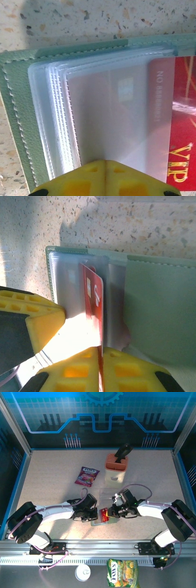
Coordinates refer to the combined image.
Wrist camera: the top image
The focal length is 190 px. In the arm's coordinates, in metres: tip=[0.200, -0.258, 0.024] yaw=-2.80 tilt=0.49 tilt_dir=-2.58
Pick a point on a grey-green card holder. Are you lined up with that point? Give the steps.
Grey-green card holder: pixel (11, 108)
Going straight down, the gripper lands at: (93, 154)
Gap right in the image ≈ -0.037 m
Gap up in the image ≈ 0.039 m
Image right, in the arm's axes = (cos(yaw), sin(yaw)) = (cos(-2.80), sin(-2.80)) = (-0.942, -0.335)
Image up, in the arm's axes = (-sin(yaw), cos(yaw)) = (0.335, -0.942)
Move = gap right × image right + gap up × image up = -0.037 × (-0.942, -0.335) + 0.039 × (0.335, -0.942) = (0.048, -0.024) m
Target = tip + move = (0.200, -0.258) + (0.048, -0.024) = (0.248, -0.282) m
Length of the move = √(0.048² + (-0.024)²) = 0.054 m
Lined up (within 0.02 m)? 0.054 ≥ 0.02, so no
